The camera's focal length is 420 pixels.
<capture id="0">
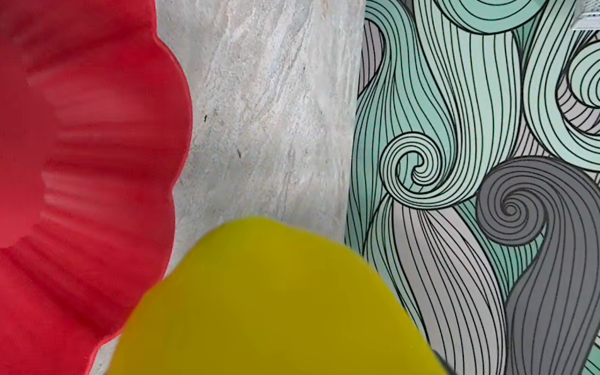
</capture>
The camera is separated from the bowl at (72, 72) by 22.8 cm.
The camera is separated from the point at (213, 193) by 37.7 cm.
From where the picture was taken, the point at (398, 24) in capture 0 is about 69.6 cm away.
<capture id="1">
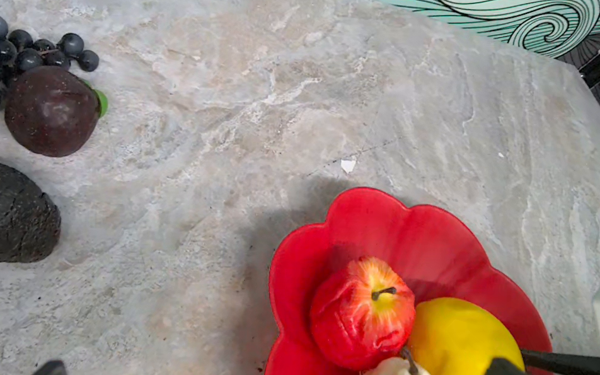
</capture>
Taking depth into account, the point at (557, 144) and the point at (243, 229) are 52.6 cm apart.
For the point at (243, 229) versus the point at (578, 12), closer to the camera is the point at (243, 229).
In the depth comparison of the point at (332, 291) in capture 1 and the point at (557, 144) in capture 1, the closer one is the point at (332, 291) in capture 1.
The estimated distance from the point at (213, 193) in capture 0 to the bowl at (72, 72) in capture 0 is 17.0 cm.
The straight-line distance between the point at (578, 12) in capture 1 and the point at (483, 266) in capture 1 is 60.3 cm.
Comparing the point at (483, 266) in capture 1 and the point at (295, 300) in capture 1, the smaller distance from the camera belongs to the point at (295, 300) in capture 1.
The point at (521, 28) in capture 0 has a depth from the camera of 62.2 cm.
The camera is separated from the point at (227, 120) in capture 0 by 37.7 cm.
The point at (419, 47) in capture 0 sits 68.5 cm from the camera.
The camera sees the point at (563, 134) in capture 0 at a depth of 61.4 cm.
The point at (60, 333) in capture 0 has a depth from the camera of 22.5 cm.
